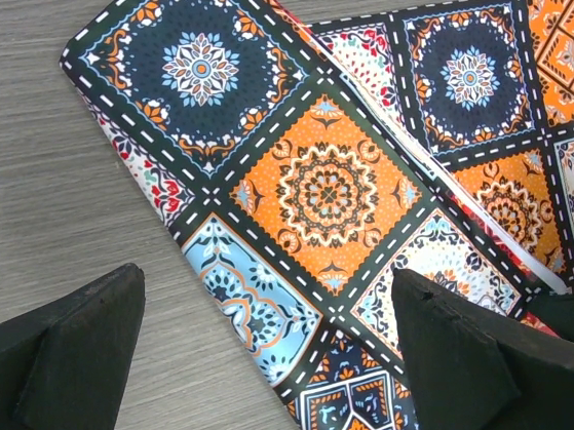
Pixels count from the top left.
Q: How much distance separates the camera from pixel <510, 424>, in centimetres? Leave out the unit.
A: 7
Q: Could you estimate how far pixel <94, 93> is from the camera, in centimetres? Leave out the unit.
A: 26
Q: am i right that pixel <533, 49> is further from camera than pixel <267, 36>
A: Yep
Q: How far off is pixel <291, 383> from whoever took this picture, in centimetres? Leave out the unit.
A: 28
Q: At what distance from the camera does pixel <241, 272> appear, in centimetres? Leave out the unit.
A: 28
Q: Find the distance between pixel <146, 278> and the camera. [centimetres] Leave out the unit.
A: 28
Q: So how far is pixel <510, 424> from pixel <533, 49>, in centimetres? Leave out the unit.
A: 37
